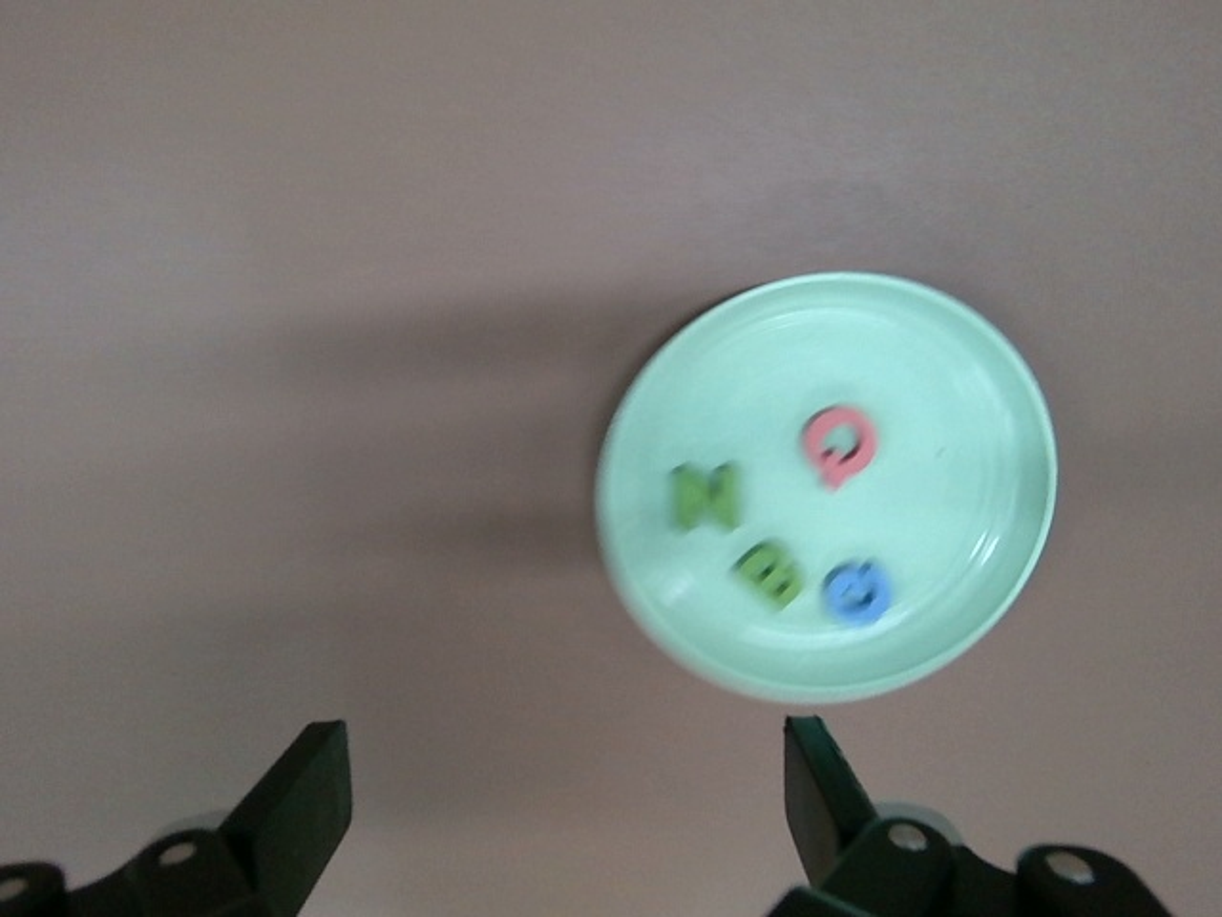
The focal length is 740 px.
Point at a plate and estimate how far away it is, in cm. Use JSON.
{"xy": [953, 480], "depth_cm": 34.2}
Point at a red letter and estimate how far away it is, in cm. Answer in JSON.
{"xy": [839, 446], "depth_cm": 34.3}
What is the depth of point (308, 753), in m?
0.13
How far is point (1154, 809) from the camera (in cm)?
38.4
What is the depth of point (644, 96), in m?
0.31
